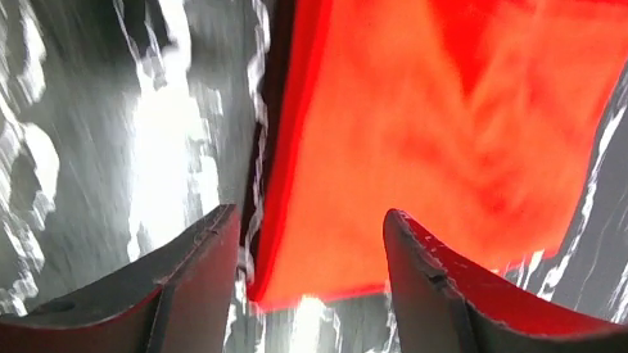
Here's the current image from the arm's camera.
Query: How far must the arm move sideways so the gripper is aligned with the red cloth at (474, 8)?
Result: The left-right offset of the red cloth at (474, 8) with respect to the end effector is 7.6 cm to the right.
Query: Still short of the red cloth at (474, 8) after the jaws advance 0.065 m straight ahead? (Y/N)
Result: Y
